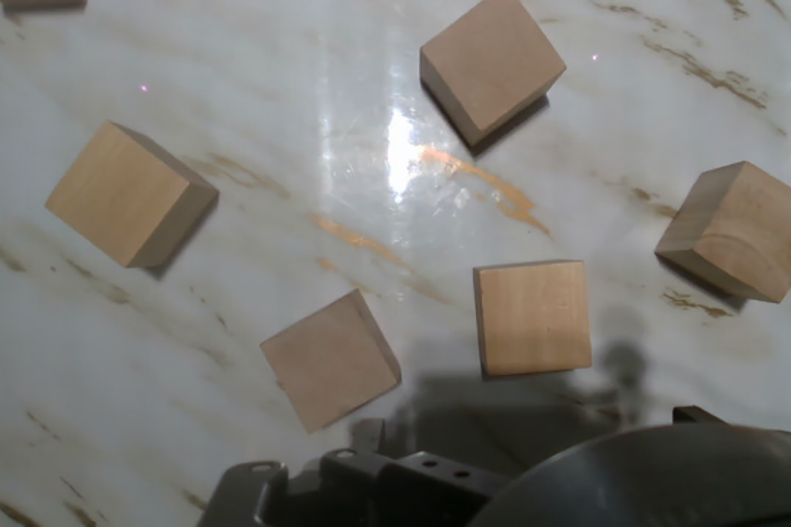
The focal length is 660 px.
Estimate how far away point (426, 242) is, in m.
0.426
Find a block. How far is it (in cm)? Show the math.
Position in the image: (746, 227)
Opposite edges: (713, 284), (776, 179)
Size in the image = √((776 − 713)² + (284 − 179)²) = 122 px
Real size ≈ 7.0 cm
Distance = focal length × real size ÷ size in the image = 660 × 7.0 ÷ 122 = 37.9 cm
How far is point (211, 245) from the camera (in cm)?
42.7
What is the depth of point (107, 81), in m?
0.425
